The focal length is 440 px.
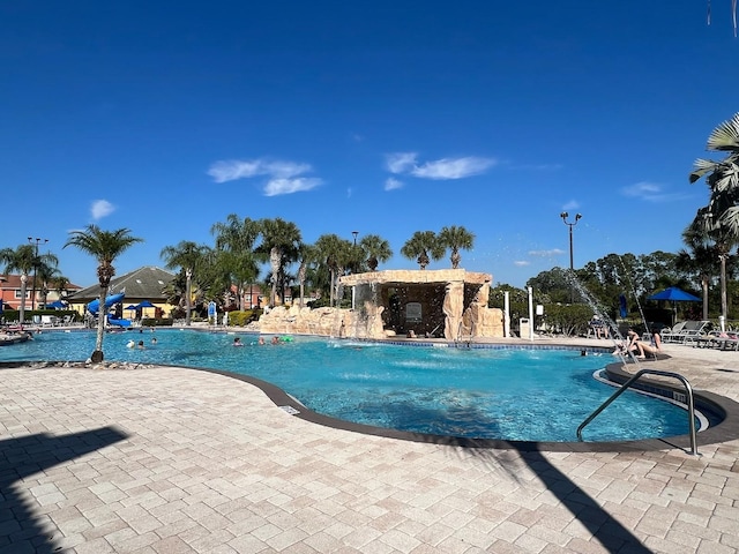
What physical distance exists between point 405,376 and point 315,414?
6709mm

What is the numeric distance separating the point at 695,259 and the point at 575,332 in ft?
28.5

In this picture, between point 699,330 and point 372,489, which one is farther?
point 699,330

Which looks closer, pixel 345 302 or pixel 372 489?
pixel 372 489

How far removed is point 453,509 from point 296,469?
1608 millimetres

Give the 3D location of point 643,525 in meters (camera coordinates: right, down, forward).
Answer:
(1.93, 1.75, 3.06)

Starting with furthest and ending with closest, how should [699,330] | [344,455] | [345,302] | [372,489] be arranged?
[345,302] > [699,330] > [344,455] > [372,489]

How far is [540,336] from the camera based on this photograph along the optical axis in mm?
22938

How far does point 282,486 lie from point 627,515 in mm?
2742

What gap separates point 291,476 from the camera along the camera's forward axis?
4.05 m

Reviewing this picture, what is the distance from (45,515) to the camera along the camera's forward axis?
334cm

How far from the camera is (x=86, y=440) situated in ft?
17.2

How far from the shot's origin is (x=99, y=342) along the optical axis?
478 inches

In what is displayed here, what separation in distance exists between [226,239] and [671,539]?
152ft

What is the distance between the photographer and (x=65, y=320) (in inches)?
1582

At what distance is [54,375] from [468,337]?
17784 millimetres

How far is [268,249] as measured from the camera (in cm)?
4069

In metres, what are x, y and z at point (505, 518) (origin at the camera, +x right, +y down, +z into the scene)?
(0.99, 1.77, 3.19)

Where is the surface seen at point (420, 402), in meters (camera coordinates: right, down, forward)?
(1.08, 2.64, 9.17)

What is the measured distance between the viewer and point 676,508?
10.9 ft

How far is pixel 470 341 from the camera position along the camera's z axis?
20.0 m

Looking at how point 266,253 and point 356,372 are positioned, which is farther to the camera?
point 266,253

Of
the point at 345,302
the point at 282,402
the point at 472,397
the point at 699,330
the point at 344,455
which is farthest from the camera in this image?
the point at 345,302
